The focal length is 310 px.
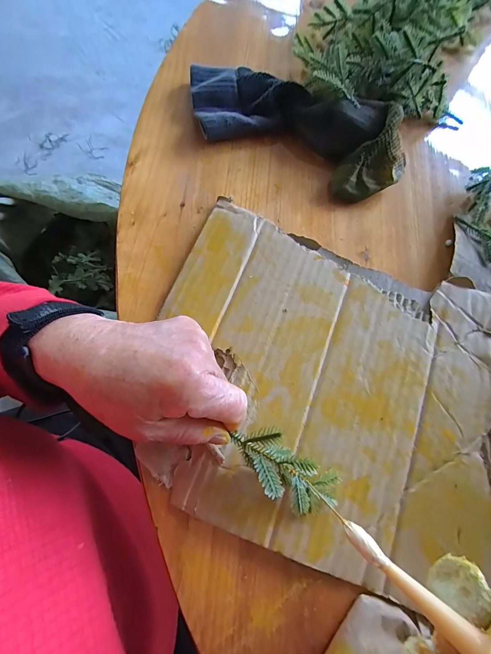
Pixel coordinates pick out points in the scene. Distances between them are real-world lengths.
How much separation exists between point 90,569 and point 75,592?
0.055ft

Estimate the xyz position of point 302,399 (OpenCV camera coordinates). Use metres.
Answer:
(0.042, 0.054, 0.233)

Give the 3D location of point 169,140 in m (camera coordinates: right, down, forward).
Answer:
(-0.076, -0.186, 0.313)

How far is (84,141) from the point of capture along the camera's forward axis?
126.9 centimetres

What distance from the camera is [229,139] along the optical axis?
12.39 inches

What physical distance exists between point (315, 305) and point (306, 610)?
0.681ft

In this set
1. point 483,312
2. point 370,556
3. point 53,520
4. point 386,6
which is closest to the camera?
point 370,556

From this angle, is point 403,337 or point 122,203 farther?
point 122,203

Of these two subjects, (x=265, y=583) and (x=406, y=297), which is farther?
(x=406, y=297)

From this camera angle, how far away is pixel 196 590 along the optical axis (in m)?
0.195

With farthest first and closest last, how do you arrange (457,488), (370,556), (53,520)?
(457,488) → (53,520) → (370,556)

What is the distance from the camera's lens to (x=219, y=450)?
217 mm

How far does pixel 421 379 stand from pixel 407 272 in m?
0.101

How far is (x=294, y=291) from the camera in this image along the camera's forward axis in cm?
26.3

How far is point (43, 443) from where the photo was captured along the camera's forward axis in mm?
227

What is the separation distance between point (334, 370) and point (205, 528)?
5.62 inches

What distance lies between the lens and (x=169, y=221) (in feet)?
0.927

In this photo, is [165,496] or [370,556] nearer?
[370,556]

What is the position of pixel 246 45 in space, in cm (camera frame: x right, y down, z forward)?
(0.1, -33.7, 37.4)

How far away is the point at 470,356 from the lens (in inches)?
9.81

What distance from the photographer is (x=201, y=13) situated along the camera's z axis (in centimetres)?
37.6

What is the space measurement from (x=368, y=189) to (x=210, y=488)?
0.958 ft

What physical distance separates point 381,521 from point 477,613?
72 mm
